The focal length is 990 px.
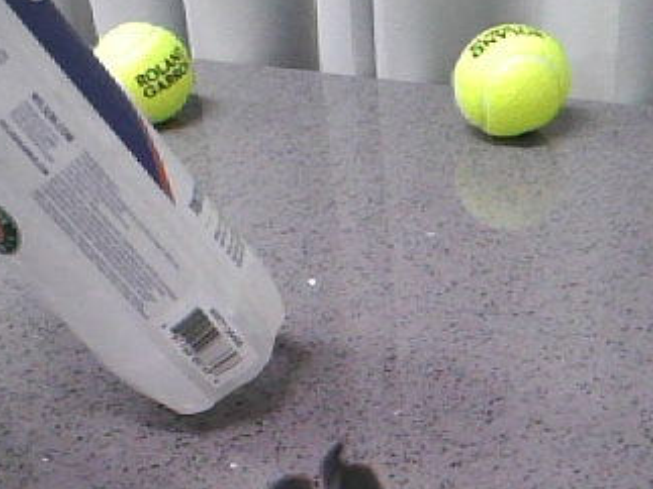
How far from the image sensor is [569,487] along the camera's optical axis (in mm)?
359

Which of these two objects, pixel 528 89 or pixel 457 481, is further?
pixel 528 89

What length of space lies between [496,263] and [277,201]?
140mm

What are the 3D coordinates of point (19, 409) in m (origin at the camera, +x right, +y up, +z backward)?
(-0.132, -0.071, -0.424)

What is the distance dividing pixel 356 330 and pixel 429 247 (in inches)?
3.18

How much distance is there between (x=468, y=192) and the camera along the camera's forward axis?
1.850 ft

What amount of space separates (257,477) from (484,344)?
0.123 m

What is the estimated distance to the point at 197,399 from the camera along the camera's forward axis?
1.281 feet

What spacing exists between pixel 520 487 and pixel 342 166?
286 millimetres

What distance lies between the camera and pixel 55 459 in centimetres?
39.4

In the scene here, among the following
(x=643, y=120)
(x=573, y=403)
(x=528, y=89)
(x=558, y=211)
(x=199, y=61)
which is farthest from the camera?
(x=199, y=61)

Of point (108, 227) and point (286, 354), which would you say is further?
point (286, 354)

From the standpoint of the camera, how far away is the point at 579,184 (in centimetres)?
56.0

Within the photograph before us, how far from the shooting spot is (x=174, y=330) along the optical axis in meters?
0.370

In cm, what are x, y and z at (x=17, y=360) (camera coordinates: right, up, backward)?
(-14.2, -5.4, -45.5)

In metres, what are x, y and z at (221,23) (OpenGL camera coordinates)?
(-0.082, 0.173, -0.785)

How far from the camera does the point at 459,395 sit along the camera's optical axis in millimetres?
409

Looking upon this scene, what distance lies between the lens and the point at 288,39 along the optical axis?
77.2 centimetres

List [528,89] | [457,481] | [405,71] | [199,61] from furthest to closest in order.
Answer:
[199,61] → [405,71] → [528,89] → [457,481]

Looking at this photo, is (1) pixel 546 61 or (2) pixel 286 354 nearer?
(2) pixel 286 354

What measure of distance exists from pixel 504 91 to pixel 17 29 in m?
0.340

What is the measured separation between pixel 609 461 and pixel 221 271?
16.1cm

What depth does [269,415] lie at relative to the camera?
40.7 centimetres
